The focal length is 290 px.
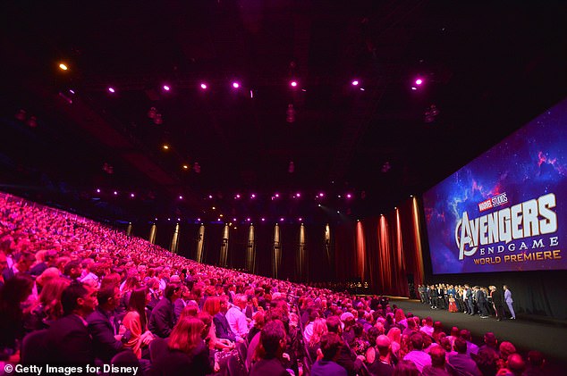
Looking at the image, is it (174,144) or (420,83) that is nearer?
(420,83)

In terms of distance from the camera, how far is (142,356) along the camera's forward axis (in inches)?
120

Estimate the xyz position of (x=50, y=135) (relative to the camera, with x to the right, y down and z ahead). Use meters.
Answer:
(-11.31, -2.56, 14.24)

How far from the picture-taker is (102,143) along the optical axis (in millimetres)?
13406

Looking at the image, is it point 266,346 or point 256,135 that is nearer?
point 266,346

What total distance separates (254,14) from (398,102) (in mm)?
5698

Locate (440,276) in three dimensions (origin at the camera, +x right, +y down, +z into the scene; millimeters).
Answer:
(7046, 3975, 13164)

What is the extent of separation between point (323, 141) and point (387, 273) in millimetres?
10767

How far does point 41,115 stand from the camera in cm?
1249

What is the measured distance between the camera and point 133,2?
22.0ft

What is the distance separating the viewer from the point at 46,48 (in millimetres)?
7797

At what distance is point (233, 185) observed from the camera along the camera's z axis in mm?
18797

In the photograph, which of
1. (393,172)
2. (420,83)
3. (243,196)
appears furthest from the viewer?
(243,196)

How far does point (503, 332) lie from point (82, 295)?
8590mm

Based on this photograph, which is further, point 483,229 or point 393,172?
point 393,172

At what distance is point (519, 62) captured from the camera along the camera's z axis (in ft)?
24.0

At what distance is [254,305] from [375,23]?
700 cm

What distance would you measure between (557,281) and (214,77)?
1079 cm

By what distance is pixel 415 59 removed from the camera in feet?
25.8

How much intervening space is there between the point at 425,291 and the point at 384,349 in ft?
41.2

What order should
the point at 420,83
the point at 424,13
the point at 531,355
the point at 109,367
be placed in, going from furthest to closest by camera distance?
the point at 420,83 → the point at 424,13 → the point at 531,355 → the point at 109,367

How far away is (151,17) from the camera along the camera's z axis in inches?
275

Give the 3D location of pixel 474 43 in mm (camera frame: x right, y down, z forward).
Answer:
(4723, -3584, 7254)
